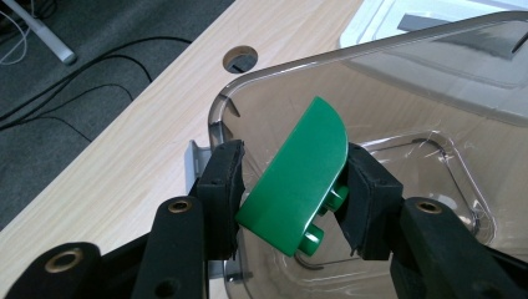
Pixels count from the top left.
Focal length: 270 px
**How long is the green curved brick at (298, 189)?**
roughly 46 millimetres

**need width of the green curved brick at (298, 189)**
roughly 26 millimetres

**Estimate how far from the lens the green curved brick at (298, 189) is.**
roughly 86 millimetres

